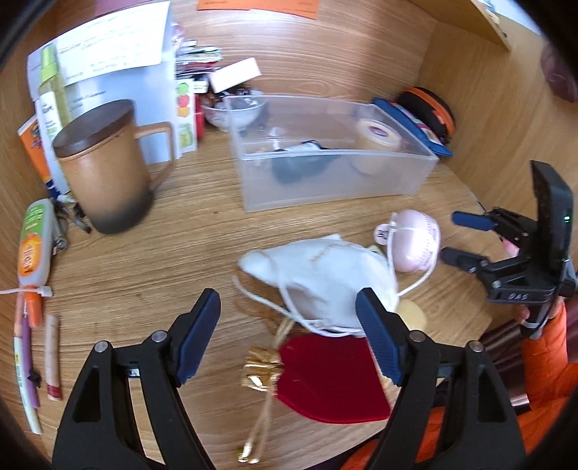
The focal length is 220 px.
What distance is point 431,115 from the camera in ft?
1.169

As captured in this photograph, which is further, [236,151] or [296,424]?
[236,151]

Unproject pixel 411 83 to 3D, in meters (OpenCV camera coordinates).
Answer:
(0.322, -0.394, 0.416)

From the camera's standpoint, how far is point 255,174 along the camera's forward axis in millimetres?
188

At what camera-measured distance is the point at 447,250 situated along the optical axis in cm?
17.6

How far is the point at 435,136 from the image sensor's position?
1.215ft

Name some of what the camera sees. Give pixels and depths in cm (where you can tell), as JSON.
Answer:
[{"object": "gold bow", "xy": [262, 369]}, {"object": "white drawstring pouch", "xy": [325, 278], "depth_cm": 13.1}, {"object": "lidded brown mug", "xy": [105, 170], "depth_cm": 13.1}]

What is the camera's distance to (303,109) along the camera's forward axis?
300 millimetres

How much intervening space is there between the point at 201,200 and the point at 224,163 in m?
0.073

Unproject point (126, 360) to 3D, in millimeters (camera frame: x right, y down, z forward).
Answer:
(-60, 47, 56)

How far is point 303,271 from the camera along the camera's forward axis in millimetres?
134

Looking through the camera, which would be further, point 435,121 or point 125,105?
point 435,121

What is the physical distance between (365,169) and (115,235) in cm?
27.8

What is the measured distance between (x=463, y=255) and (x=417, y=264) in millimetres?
52

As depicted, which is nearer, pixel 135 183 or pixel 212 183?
pixel 135 183

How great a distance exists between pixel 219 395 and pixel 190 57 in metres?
0.347

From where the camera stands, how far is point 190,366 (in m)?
0.066

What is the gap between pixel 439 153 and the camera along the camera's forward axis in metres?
0.362
